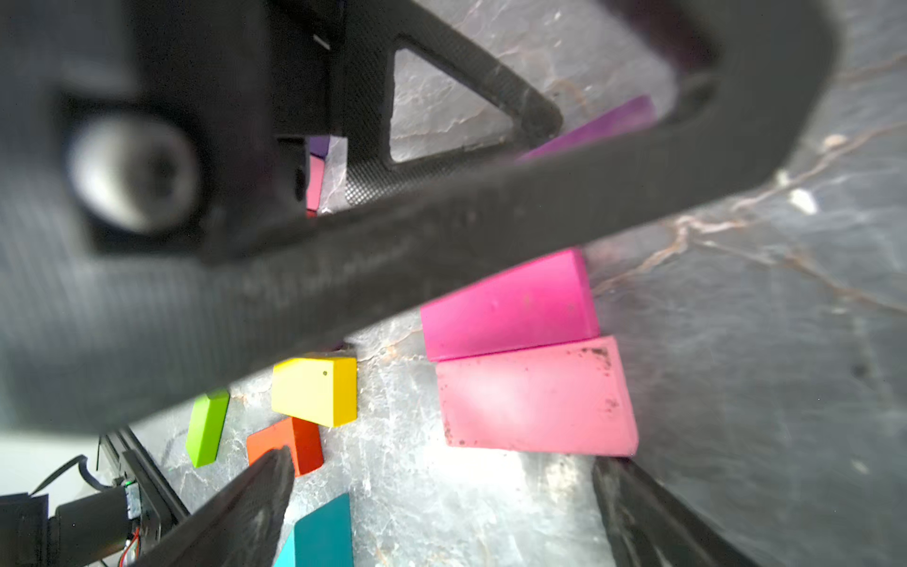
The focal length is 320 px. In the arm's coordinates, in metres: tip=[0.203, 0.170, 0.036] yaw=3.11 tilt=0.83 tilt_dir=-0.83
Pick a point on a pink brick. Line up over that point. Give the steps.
Pink brick: pixel (535, 392)
Spot straight below the gripper: (473, 446)
Error right in the image ≈ 0.021 m
Error up in the image ≈ 0.020 m
Image right, in the arm's axes = (cos(yaw), sin(yaw)) = (cos(3.11), sin(3.11)) = (-1.000, 0.032)
Image up, in the arm's axes = (-sin(yaw), cos(yaw)) = (-0.032, -1.000)
Move = error right × image right + error up × image up = 0.021 × (-1.000, 0.032) + 0.020 × (-0.032, -1.000) = (-0.022, -0.019) m
Goal = tip + move = (0.203, 0.170) + (-0.022, -0.019) = (0.181, 0.151) m
Length of the move = √((-0.022)² + (-0.019)²) = 0.029 m
Lined up already (within 0.02 m)? 0.029 ≥ 0.02, so no
